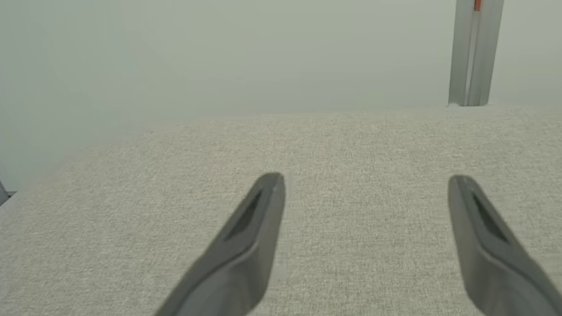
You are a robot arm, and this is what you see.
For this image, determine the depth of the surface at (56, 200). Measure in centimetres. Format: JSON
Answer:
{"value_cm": 39.4}
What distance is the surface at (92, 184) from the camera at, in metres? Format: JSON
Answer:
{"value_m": 0.403}
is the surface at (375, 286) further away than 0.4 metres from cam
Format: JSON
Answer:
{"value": false}
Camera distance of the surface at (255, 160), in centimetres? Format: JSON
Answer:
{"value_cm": 38.8}
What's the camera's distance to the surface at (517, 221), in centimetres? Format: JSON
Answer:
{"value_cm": 25.8}
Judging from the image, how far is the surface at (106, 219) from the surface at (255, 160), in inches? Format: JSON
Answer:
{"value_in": 5.1}
